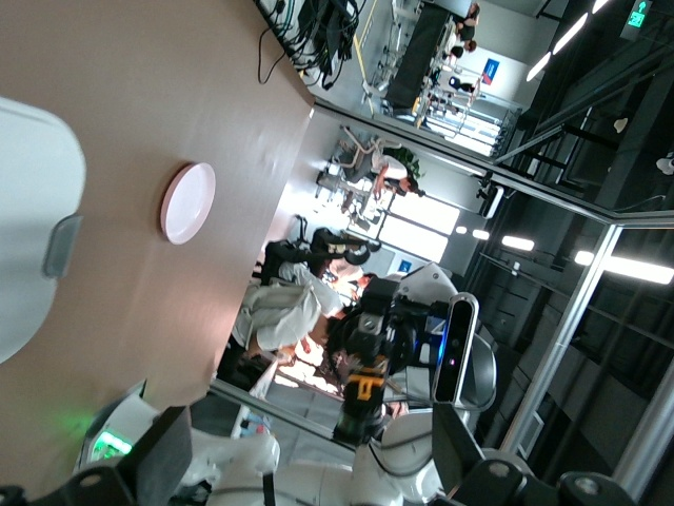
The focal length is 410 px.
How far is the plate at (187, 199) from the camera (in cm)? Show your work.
Physical size ≈ 18.6 cm
Opposite edges: (173, 242), (200, 162)
Size in the image = √((200 - 173)² + (242 - 162)²) = 84 px
Distance = focal length × physical size / size in the image = 410 × 18.6 / 84 = 90.8 cm
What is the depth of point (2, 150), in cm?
33.1
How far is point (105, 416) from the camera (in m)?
0.931
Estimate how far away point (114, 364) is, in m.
0.875
